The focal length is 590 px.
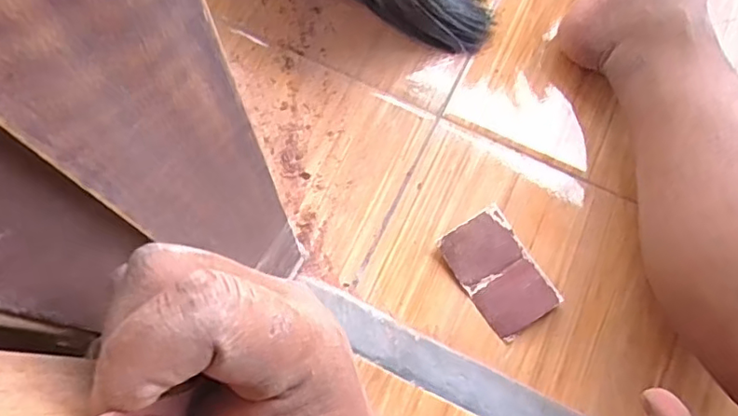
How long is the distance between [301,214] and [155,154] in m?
0.333

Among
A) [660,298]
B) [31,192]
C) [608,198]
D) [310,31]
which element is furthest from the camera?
[310,31]

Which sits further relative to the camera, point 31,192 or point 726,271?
point 726,271

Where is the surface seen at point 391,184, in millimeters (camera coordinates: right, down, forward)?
(20, -21, 521)

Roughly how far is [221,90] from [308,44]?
383 millimetres

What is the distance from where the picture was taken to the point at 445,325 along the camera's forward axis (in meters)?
0.485

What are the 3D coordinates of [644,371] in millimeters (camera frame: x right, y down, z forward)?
(218, 129, 467)

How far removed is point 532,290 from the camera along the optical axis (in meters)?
0.489

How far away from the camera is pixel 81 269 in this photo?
0.619 feet

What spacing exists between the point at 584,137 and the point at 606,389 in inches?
8.87

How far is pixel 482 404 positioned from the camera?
457mm

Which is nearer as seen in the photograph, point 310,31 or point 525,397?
point 525,397

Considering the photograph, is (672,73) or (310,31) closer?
(672,73)

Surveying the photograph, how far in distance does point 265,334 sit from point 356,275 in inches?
13.98

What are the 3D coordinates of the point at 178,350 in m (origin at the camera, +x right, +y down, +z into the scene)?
(-0.043, 0.032, 0.134)

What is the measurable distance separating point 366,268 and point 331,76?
185 mm

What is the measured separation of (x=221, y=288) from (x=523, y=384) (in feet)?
1.275

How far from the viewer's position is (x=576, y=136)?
554mm

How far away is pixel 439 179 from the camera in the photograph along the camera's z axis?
0.527m

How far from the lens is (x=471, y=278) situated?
19.25 inches

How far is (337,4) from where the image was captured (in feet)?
1.914

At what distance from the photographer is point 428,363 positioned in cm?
46.6

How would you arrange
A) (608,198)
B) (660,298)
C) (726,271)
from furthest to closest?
1. (608,198)
2. (660,298)
3. (726,271)
